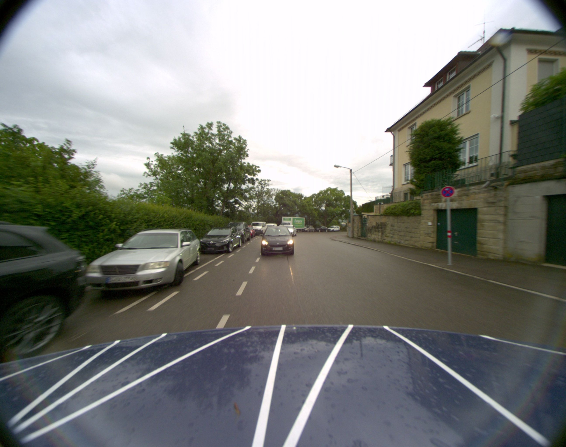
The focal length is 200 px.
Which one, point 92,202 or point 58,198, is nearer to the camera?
point 58,198

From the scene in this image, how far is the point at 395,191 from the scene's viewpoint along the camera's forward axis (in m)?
22.4

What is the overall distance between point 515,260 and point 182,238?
11.7 m

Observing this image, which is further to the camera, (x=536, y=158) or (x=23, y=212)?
(x=536, y=158)

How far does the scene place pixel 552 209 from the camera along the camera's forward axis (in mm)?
6274

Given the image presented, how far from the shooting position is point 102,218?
7620 mm

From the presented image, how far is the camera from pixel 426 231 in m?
11.3

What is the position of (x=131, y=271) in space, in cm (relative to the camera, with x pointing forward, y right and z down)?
(424, -326, 98)

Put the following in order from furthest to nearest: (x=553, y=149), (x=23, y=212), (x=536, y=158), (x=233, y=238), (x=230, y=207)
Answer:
1. (x=230, y=207)
2. (x=233, y=238)
3. (x=536, y=158)
4. (x=553, y=149)
5. (x=23, y=212)

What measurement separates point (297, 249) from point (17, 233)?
36.1 feet

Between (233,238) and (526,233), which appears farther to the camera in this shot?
(233,238)

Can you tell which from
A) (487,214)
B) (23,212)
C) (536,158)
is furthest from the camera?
(487,214)

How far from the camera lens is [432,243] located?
1085cm

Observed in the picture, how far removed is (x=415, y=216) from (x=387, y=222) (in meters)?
3.27

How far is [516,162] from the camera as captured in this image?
292 inches

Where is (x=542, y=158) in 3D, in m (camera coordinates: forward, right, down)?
(6.52, 8.47, -2.20)

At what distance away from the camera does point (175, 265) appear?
5175 millimetres

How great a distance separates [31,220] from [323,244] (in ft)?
47.5

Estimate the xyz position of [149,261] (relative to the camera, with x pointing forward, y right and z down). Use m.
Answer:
(4.69, -3.17, 0.85)

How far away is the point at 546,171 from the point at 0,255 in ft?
41.5

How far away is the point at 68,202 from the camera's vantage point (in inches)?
267

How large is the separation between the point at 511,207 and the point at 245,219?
30.8 m

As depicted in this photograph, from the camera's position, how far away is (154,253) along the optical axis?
5513 mm
